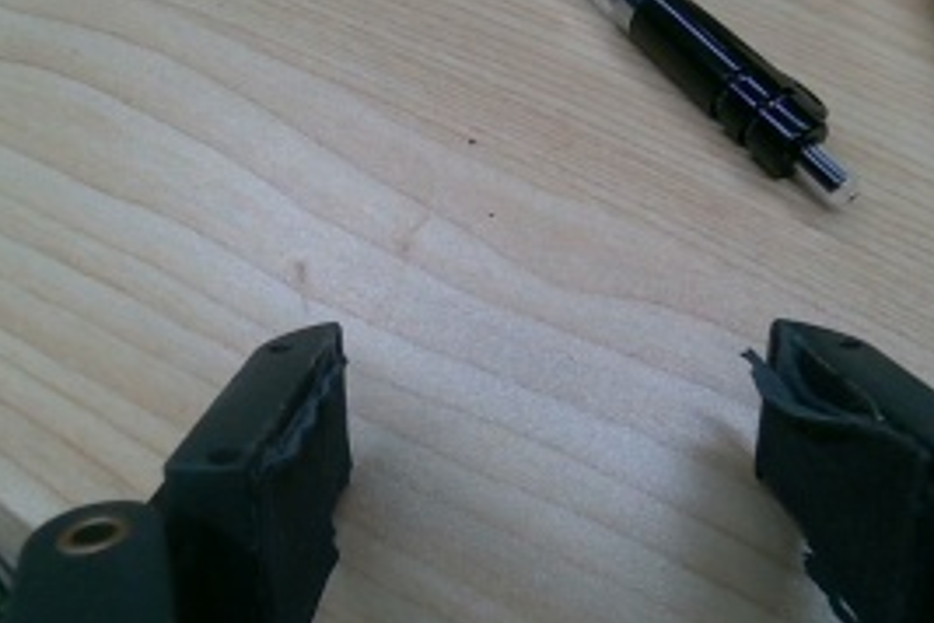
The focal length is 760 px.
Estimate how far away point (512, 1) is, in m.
0.160
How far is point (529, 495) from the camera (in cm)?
10.5
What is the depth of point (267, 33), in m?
0.155
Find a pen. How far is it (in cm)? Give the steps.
Pixel: (771, 113)
Endpoints: (659, 65), (707, 14)
Size in the image = sqrt((707 - 659)^2 + (65 - 14)^2) = 70 px
Physical size: about 1.2 cm
Depth = focal length * physical size / size in the image = 760 * 1.2 / 70 = 13.0 cm
